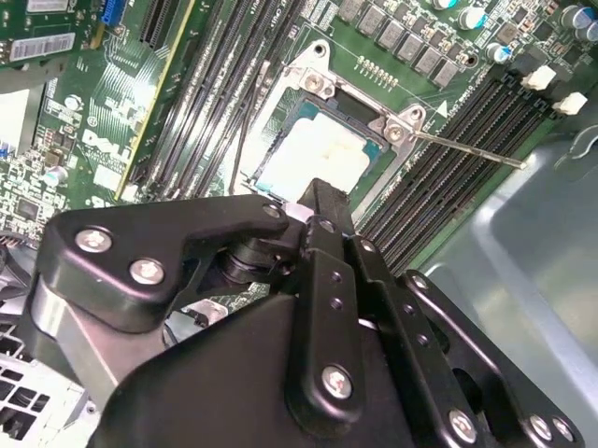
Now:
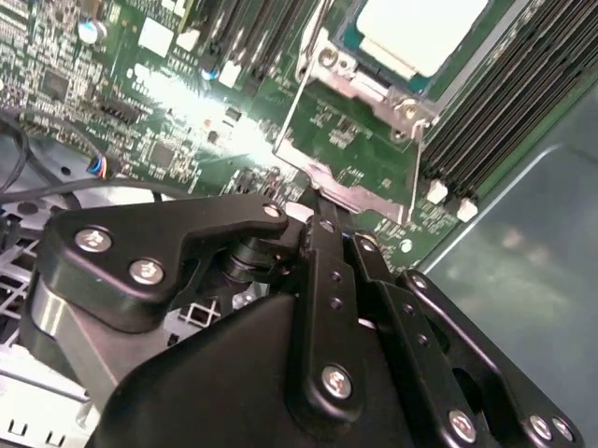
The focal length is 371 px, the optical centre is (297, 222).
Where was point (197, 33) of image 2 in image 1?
[136, 186]
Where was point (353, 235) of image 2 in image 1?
on the gripper
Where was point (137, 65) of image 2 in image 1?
[93, 197]
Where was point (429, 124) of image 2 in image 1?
hidden
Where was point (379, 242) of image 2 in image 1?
hidden
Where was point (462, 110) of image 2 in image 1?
[364, 232]
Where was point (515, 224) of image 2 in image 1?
hidden
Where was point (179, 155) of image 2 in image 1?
hidden
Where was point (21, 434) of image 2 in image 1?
out of view
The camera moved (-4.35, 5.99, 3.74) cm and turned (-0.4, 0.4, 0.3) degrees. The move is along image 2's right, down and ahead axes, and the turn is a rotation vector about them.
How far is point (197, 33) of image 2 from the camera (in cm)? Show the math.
Same point in image 1: (136, 186)
Lens distortion: small
With the camera's turn undone = (136, 186) rotated by (0.4, -0.4, -0.3) degrees = (133, 184)
Shift in y = 184 - 33 = 151 px
Pixels from centre = 184 - 222 = -38 px
Depth = (focal length · move down - pixels from centre · move ahead) / shift = (371 · 5.99 - (-38) · 3.74) / 151 = (2222.29 - (-142.12)) / 151 = 2364.41 / 151 = 15.7 cm
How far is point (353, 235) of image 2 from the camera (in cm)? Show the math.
Same point in image 1: it moves with the camera, so can't triangulate
Estimated depth ≈ 13.4 cm
